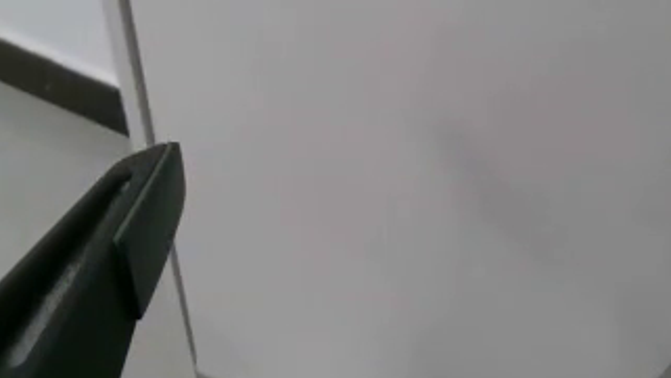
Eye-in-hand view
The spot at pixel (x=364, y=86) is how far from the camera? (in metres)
Roughly 0.256 m.
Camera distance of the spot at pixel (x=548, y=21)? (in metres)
Roughly 0.206 m.
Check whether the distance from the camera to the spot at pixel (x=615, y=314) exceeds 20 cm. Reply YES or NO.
YES.
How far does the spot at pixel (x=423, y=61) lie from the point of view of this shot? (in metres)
Roughly 0.238 m.
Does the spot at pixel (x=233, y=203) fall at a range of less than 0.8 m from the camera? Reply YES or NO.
YES.
